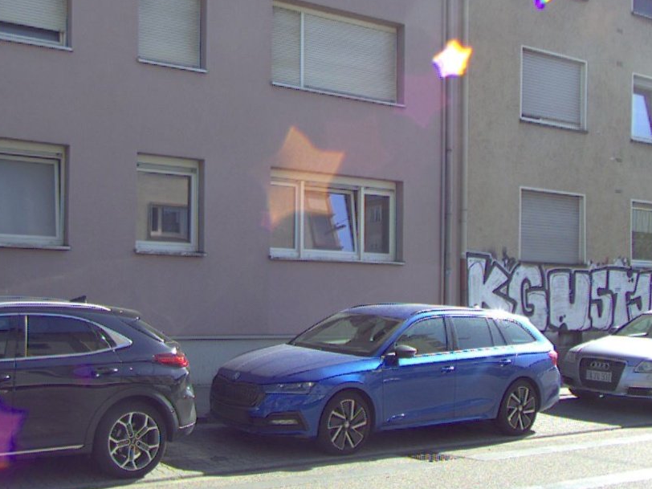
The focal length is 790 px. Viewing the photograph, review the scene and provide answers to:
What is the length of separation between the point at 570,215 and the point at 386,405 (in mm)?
10877

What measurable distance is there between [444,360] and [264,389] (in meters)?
2.24

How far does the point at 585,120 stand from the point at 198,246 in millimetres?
10144

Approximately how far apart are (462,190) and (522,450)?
320 inches

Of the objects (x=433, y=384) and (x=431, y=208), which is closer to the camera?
(x=433, y=384)

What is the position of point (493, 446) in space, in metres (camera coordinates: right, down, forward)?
(1.72, 2.06, 8.72)

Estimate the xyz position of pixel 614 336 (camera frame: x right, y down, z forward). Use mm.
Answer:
(4218, 1350, 12804)

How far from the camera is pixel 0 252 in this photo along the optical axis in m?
10.2

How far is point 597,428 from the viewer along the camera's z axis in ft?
33.7

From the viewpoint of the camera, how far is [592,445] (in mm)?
9125

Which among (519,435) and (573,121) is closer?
(519,435)

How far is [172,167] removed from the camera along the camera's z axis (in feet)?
40.3

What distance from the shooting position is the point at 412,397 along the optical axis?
8.85 metres

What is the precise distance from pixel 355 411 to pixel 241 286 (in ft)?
15.6

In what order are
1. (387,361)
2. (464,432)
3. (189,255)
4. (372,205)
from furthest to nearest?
1. (372,205)
2. (189,255)
3. (464,432)
4. (387,361)

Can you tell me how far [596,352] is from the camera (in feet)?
40.9

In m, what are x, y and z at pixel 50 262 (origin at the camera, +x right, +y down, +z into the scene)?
(-3.87, 0.23, 10.70)

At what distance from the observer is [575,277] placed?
18.3 meters

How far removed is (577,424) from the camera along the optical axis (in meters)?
10.6

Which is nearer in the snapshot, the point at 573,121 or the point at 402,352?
the point at 402,352

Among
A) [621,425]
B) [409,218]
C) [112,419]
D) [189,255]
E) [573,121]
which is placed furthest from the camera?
[573,121]

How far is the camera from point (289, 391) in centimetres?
801

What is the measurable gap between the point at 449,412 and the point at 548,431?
154cm
